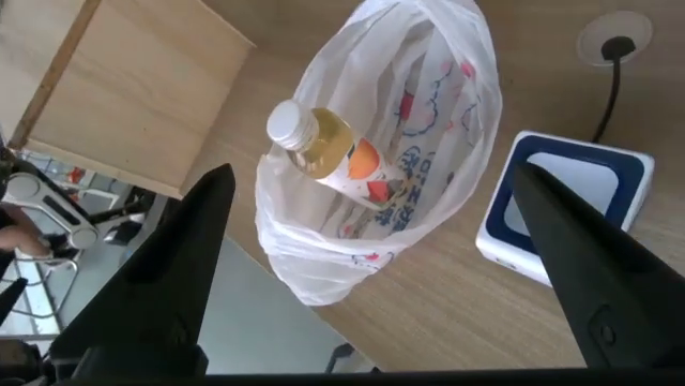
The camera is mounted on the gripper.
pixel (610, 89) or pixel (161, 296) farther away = pixel (610, 89)
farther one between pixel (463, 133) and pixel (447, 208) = pixel (463, 133)
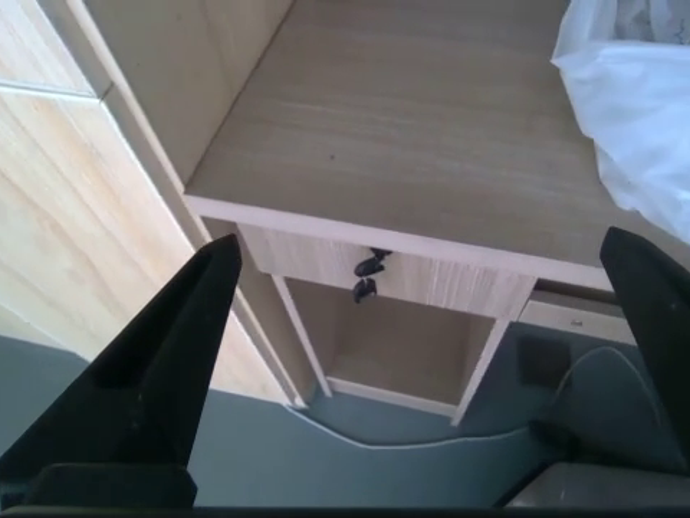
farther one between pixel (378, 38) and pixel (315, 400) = pixel (315, 400)
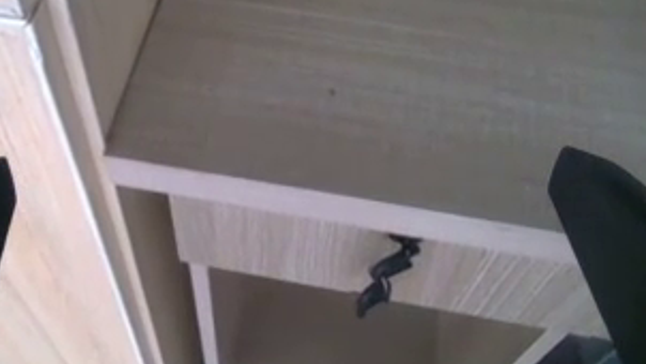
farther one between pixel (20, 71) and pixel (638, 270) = pixel (20, 71)
